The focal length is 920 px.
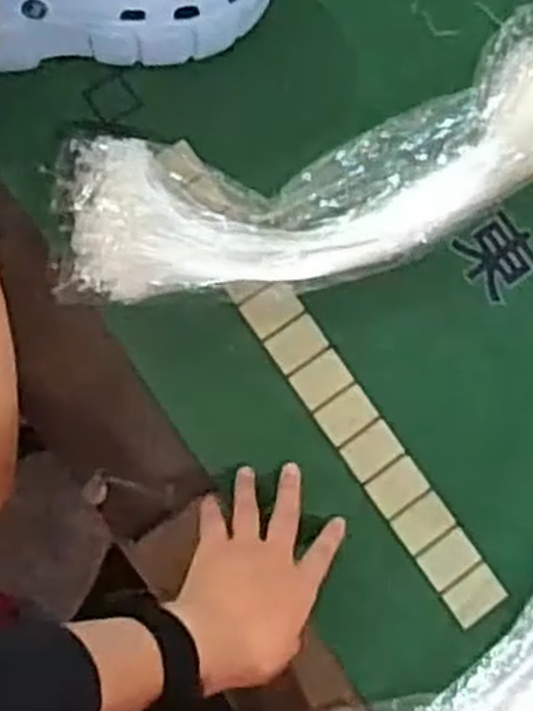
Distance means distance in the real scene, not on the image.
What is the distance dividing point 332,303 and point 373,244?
73 millimetres

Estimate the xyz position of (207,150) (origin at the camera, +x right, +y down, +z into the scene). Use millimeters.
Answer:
(-43, -151, 677)

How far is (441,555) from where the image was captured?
63.7 centimetres

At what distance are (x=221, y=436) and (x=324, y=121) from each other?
247 mm

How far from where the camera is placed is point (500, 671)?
0.603m

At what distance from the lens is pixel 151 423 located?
66.6 cm

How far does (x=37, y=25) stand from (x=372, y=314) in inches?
12.17

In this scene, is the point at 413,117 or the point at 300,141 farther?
the point at 300,141

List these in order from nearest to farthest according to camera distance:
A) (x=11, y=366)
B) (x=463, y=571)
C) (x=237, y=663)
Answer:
(x=237, y=663)
(x=11, y=366)
(x=463, y=571)

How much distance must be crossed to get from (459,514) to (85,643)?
0.325 meters

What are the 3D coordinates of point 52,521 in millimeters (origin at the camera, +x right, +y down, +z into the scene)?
(-257, 200, 1130)

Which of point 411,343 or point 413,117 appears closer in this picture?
point 413,117

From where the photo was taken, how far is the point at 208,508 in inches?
23.53

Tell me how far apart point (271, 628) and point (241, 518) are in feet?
0.330

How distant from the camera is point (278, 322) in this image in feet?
2.122

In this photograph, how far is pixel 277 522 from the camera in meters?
0.603

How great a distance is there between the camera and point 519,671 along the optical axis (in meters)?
0.603

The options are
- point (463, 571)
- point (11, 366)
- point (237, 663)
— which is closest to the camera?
point (237, 663)

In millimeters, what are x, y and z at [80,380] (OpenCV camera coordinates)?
(-134, 18, 672)

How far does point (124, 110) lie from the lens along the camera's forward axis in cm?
66.7

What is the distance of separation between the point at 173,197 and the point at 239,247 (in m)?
0.055

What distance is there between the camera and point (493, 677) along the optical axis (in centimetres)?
60.3

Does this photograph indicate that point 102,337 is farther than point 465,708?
Yes
